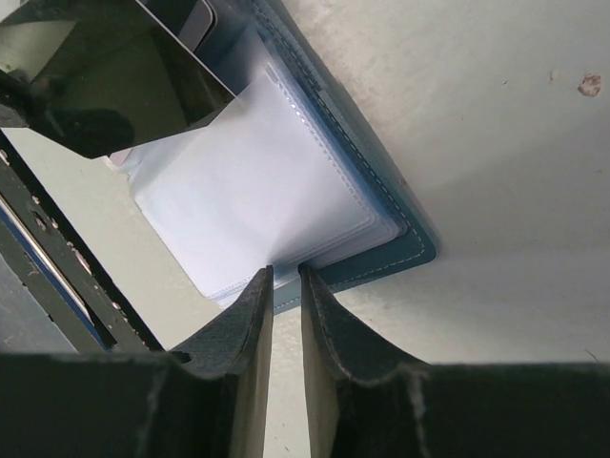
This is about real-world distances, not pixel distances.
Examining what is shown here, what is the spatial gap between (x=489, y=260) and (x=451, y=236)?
0.040 feet

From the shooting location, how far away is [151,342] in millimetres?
265

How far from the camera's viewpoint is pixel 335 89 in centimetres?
11.2

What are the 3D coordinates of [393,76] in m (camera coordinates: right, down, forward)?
(0.022, -0.038, 0.103)

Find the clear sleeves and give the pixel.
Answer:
(255,190)

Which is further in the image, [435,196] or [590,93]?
[435,196]

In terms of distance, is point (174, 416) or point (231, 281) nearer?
point (174, 416)

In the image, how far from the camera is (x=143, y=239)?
20.4cm

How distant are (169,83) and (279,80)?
33 millimetres

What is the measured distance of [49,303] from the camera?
317 mm

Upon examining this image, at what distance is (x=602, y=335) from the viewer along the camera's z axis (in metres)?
0.11

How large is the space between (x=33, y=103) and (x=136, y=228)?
3.27 inches

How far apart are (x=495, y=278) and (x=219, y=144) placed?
3.59 inches

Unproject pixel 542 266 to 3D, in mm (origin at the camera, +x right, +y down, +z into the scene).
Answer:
(62, 10, 109)

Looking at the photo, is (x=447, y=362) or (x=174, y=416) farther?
(x=447, y=362)

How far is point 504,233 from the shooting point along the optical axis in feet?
0.36

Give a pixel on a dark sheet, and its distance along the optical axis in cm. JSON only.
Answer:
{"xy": [131, 87], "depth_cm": 12.0}

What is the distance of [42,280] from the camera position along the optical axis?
0.966ft

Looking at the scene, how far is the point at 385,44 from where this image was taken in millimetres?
100
